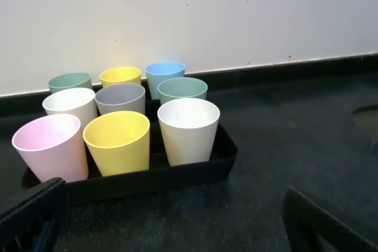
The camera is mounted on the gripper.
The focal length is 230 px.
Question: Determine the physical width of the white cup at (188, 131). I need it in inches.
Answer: A gripper closing on the white cup at (188, 131) needs an opening of about 2.5 inches.

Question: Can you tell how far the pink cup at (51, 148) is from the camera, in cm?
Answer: The pink cup at (51, 148) has a depth from the camera of 23.2 centimetres.

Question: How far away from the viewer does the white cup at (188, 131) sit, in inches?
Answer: The white cup at (188, 131) appears at a camera distance of 9.8 inches.

